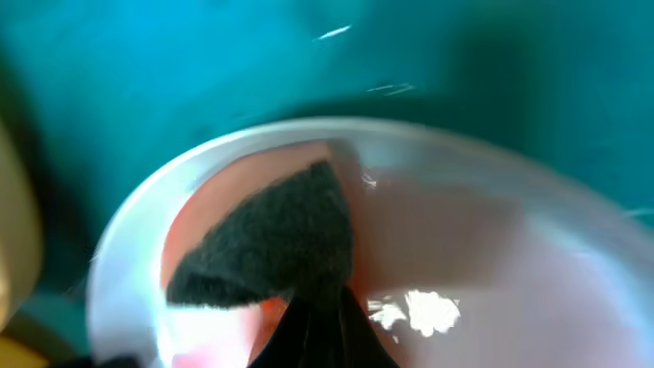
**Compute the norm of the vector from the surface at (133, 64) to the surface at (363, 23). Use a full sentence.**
The surface at (363, 23) lies at a distance from the surface at (133, 64) of about 0.075 meters.

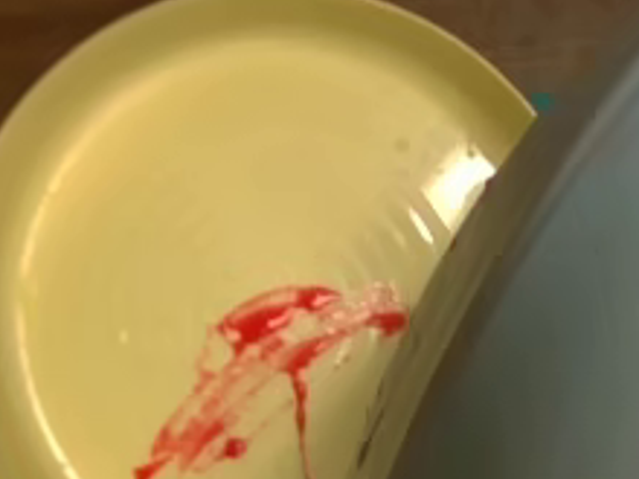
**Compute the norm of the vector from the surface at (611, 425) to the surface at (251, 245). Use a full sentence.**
The surface at (251, 245) lies at a distance from the surface at (611, 425) of about 0.187 meters.

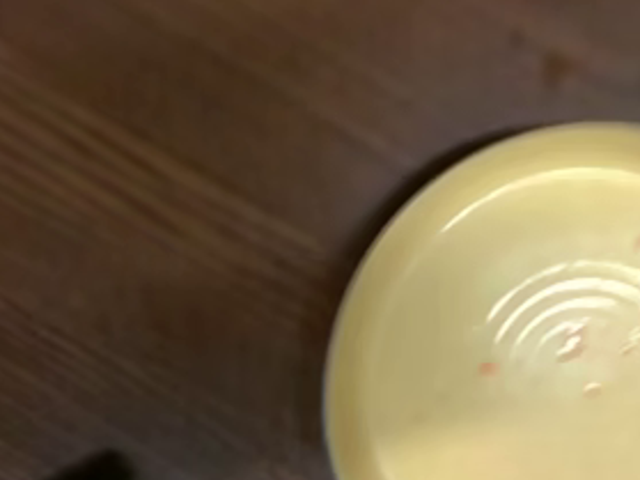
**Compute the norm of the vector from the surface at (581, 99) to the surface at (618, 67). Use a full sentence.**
The surface at (618, 67) lies at a distance from the surface at (581, 99) of about 0.020 meters.

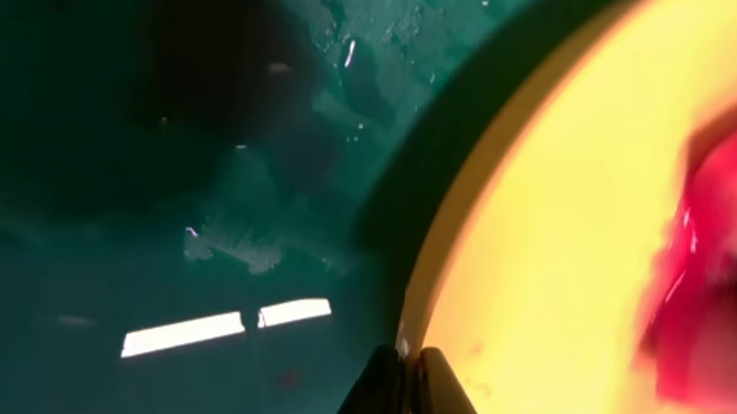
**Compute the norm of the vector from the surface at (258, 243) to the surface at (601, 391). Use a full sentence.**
The surface at (601, 391) lies at a distance from the surface at (258, 243) of about 0.113 meters.

